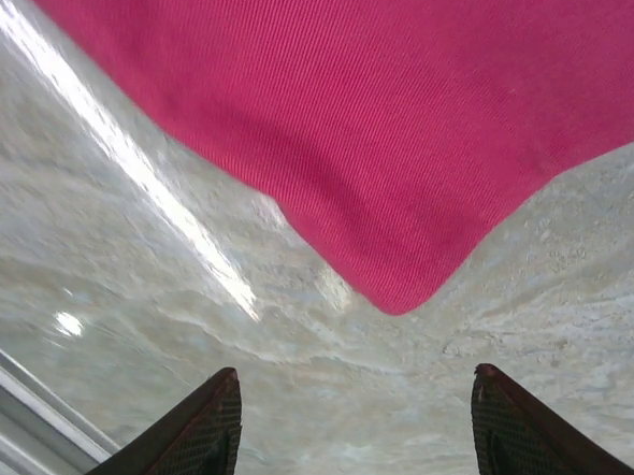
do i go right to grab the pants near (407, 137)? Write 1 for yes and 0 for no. 1
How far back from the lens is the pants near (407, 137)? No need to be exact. approx. 7 inches
